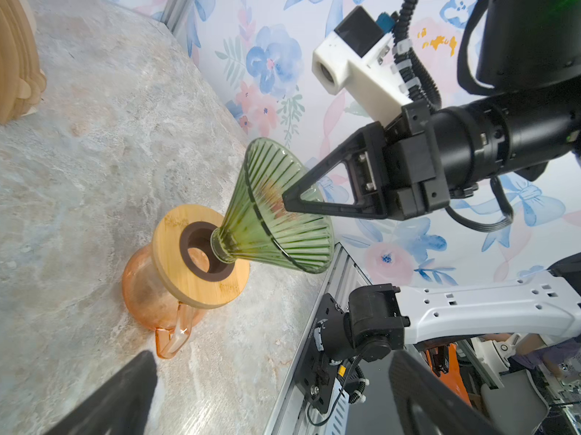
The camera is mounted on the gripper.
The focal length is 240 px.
Q1. depth from camera for the point at (350, 45)
In mm, please.
A1. 187 mm.

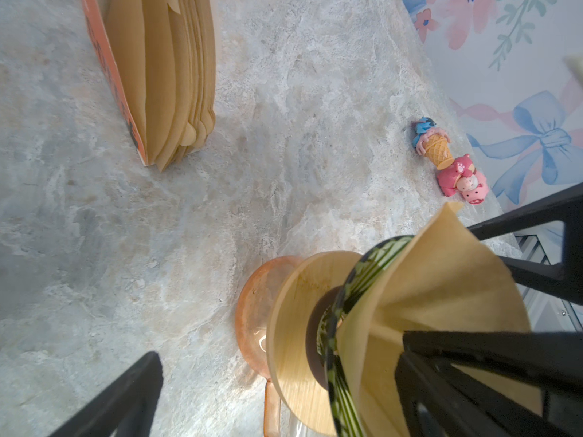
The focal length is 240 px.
Q2. depth from camera for the point at (97, 326)
In mm, please.
A2. 177 mm.

